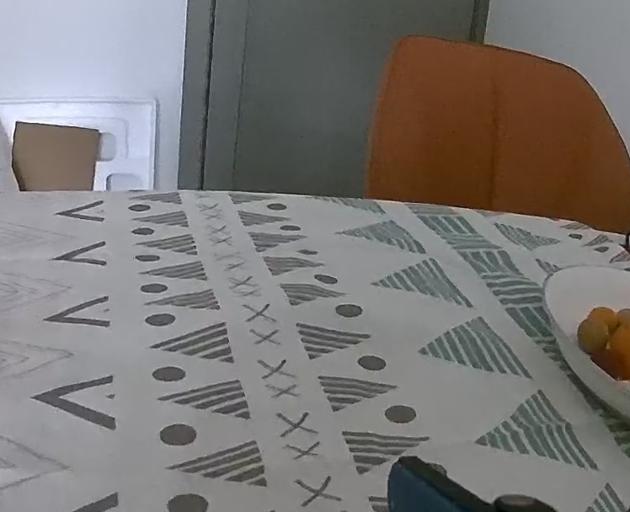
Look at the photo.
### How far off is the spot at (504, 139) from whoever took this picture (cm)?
95.0 cm

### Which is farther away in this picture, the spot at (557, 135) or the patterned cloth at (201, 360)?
the spot at (557, 135)

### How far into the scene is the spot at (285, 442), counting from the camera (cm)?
31.6 cm

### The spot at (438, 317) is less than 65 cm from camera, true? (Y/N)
Y

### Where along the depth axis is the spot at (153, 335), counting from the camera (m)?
0.373 m

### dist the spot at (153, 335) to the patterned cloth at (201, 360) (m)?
0.035 m

